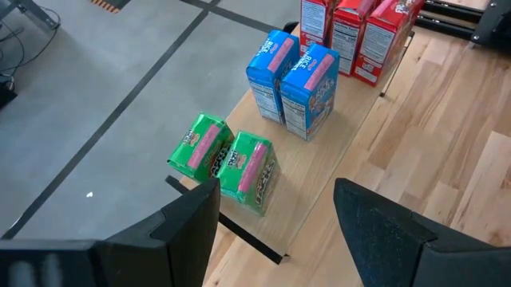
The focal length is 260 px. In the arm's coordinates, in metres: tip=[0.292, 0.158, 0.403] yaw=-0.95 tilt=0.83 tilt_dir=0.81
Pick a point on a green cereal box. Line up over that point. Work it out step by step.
Green cereal box: pixel (197, 156)
Going straight down, the gripper lands at: (309, 254)
Gap right in the image ~ -0.106 m
Gap up in the image ~ 0.086 m
Image right, in the arm's axes = (cos(yaw), sin(yaw)) = (cos(-0.95), sin(-0.95)) = (0.582, -0.813)
Image up, in the arm's axes = (-sin(yaw), cos(yaw)) = (0.813, 0.582)
Move = gap right * image right + gap up * image up = -0.106 * (0.582, -0.813) + 0.086 * (0.813, 0.582) = (0.008, 0.136) m
Goal = tip + move = (0.292, 0.158) + (0.008, 0.136) = (0.300, 0.294) m
Distance to move = sqrt(0.008**2 + 0.136**2) = 0.136 m
Already lined up (within 0.02 m)? 0.136 >= 0.02, so no
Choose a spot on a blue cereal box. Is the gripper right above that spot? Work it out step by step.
Blue cereal box: pixel (309, 83)
Going straight down, the gripper lands at: (309, 254)
Gap right in the image ~ 0.023 m
Gap up in the image ~ 0.166 m
Image right, in the arm's axes = (cos(yaw), sin(yaw)) = (cos(-0.95), sin(-0.95)) = (0.582, -0.813)
Image up, in the arm's axes = (-sin(yaw), cos(yaw)) = (0.813, 0.582)
Move = gap right * image right + gap up * image up = 0.023 * (0.582, -0.813) + 0.166 * (0.813, 0.582) = (0.148, 0.078) m
Goal = tip + move = (0.292, 0.158) + (0.148, 0.078) = (0.440, 0.236) m
Distance to move = sqrt(0.148**2 + 0.078**2) = 0.167 m
Lined up (within 0.02 m)? 0.167 >= 0.02, so no
